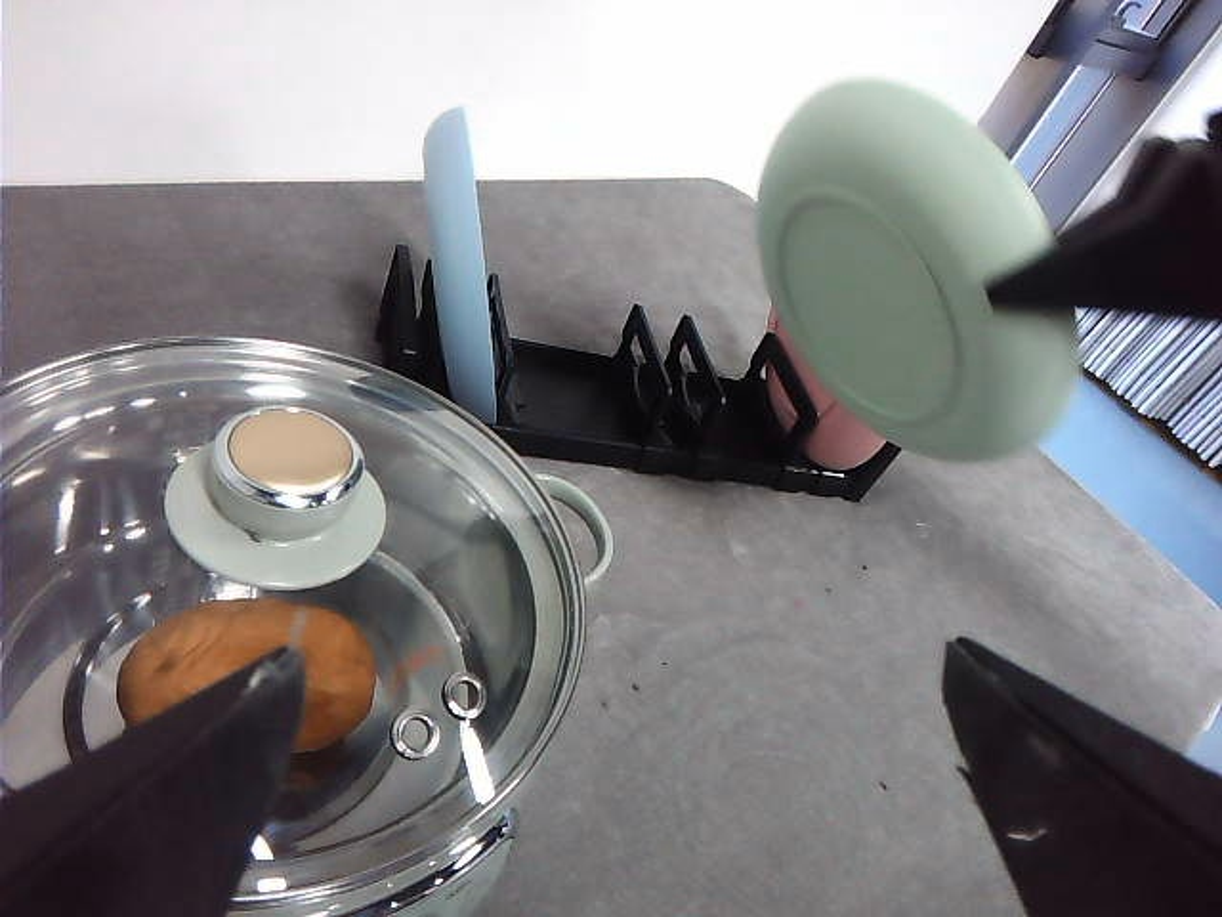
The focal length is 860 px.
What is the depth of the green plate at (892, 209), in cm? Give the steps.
True span ~ 17.0 cm
Edges: (834, 86), (992, 455)
Apparent span = sqrt((992 - 834)**2 + (455 - 86)**2) = 401 px
Depth = focal length * true span / apparent span = 860 * 17.0 / 401 = 36.5 cm
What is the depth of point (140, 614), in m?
0.389
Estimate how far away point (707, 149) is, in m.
1.099
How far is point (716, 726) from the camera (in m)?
0.516
